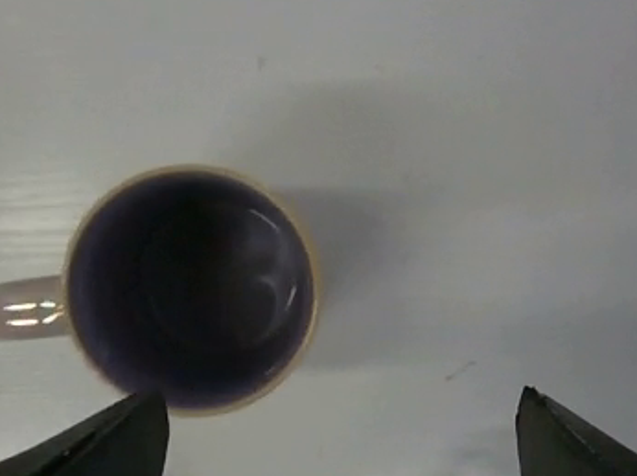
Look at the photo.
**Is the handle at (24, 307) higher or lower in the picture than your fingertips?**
higher

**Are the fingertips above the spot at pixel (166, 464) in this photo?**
yes

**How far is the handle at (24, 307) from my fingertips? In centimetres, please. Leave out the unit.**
16.6

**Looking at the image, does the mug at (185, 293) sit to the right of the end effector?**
no

